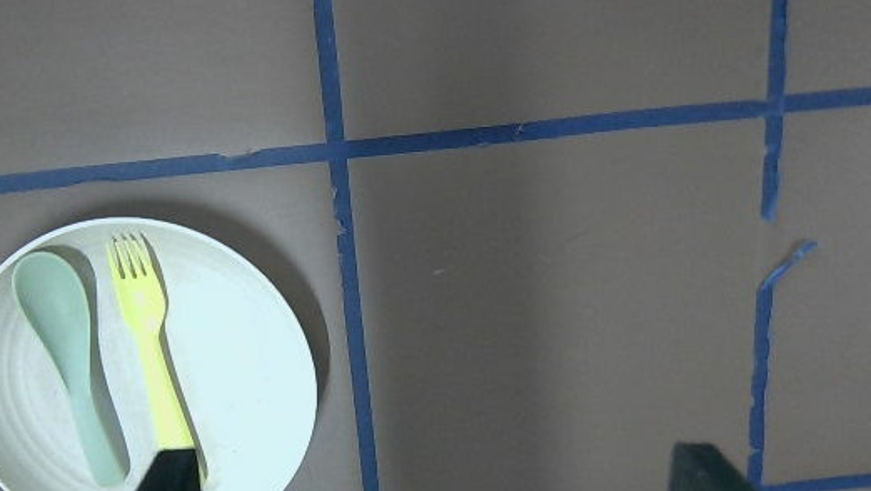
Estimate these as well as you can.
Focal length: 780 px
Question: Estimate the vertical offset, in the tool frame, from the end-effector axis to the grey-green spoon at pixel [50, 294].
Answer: 3.0 centimeters down

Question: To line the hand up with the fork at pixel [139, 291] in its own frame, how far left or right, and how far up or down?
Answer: 14.9 centimeters left; 2.6 centimeters down

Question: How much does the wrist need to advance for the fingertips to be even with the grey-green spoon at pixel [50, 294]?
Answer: 27.8 centimeters

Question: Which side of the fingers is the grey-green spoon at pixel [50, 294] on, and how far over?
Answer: 20.3 centimeters left

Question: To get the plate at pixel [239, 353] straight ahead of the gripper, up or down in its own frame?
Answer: down

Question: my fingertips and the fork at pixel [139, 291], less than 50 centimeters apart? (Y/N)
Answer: Y

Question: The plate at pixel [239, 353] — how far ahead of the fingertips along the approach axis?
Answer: 28.4 centimeters

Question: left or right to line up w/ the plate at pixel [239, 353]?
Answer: left

